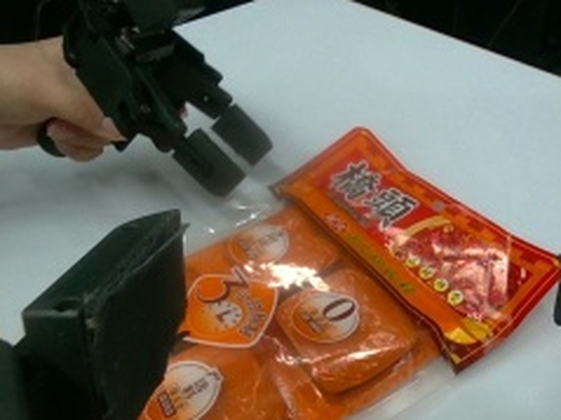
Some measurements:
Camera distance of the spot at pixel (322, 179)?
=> 0.368 m
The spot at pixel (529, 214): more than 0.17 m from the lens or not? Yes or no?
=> Yes
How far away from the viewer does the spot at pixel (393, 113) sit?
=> 0.446 m
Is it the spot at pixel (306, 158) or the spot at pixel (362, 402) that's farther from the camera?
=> The spot at pixel (306, 158)
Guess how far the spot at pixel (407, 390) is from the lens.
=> 0.250 m
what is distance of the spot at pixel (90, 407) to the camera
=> 0.067 m
